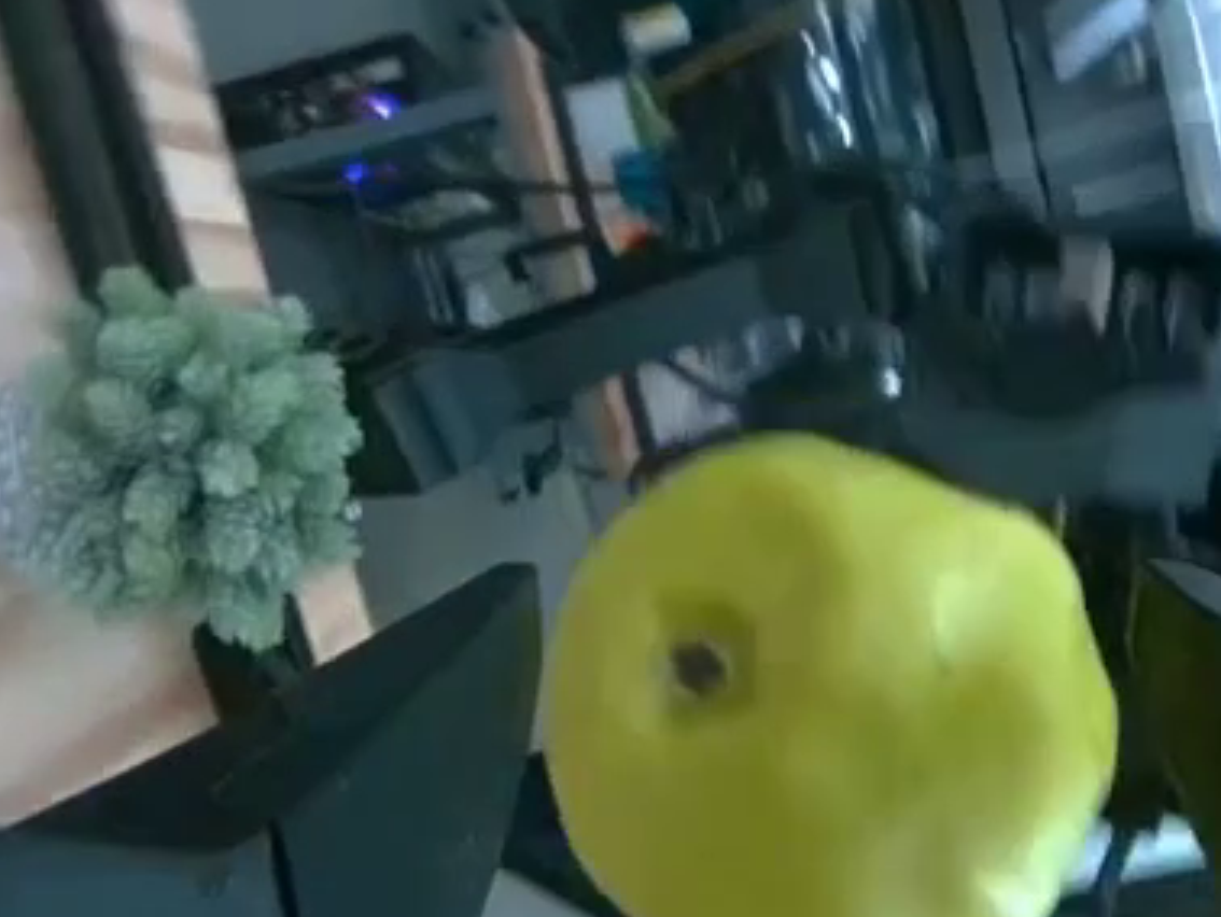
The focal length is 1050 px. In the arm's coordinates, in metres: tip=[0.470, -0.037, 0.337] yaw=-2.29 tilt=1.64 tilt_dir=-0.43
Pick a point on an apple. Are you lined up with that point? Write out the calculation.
Apple: at (831, 705)
Where the gripper would land if lowered vertically: (650, 657)
Offset right in the picture ≈ 0.005 m
Offset up in the picture ≈ -0.012 m
Picture right, in the arm's axes = (cos(yaw), sin(yaw)) = (cos(-2.29), sin(-2.29)) = (-0.659, -0.752)
Picture up, in the arm's axes = (-sin(yaw), cos(yaw)) = (0.752, -0.659)
Move = offset right × picture right + offset up × picture up = 0.005 × (-0.659, -0.752) + (-0.012) × (0.752, -0.659) = (-0.012, 0.004) m
Goal = tip + move = (0.470, -0.037) + (-0.012, 0.004) = (0.458, -0.033) m
Distance to move = √((-0.012)² + 0.004²) = 0.013 m
Lined up (within 0.02 m)? 0.013 < 0.02, so yes
